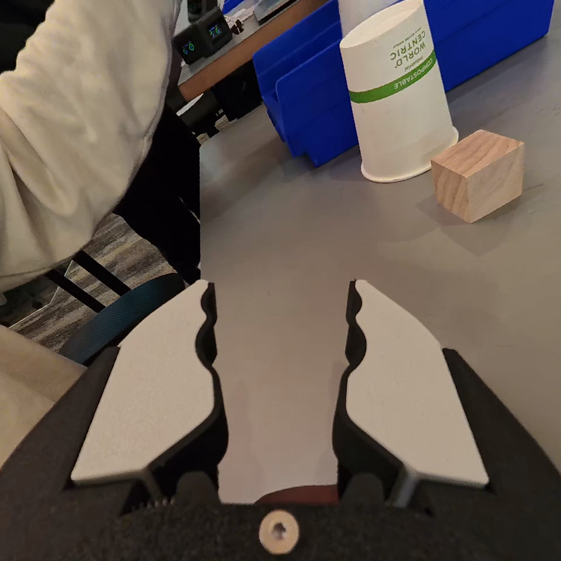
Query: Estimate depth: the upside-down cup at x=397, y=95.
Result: 10.5 in from the camera.
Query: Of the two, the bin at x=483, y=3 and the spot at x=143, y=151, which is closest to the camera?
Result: The bin at x=483, y=3 is closer to the camera.
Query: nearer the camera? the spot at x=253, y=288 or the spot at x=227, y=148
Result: That's the spot at x=253, y=288.
